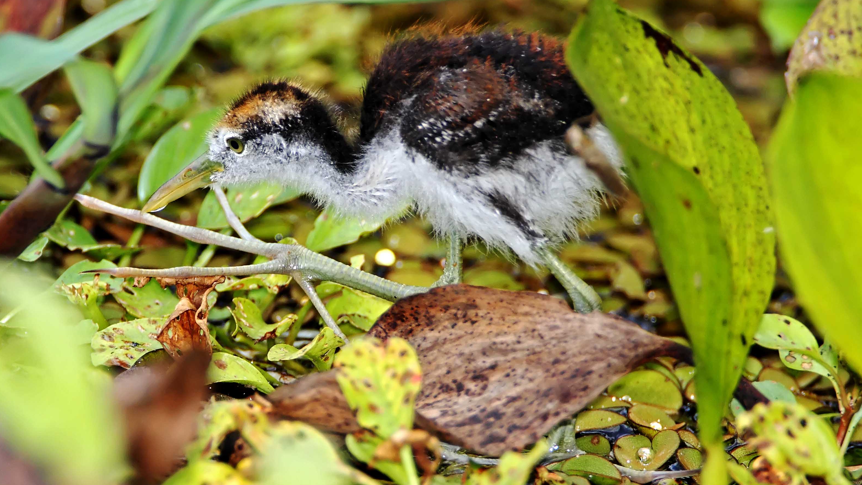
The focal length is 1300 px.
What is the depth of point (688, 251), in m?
0.256
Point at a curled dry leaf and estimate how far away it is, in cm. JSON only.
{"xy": [509, 361], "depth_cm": 28.1}
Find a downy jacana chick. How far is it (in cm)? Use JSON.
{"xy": [430, 145], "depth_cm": 34.0}
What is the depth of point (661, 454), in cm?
30.4
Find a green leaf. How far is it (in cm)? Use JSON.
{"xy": [688, 205], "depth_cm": 25.3}
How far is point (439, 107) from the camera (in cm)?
33.8
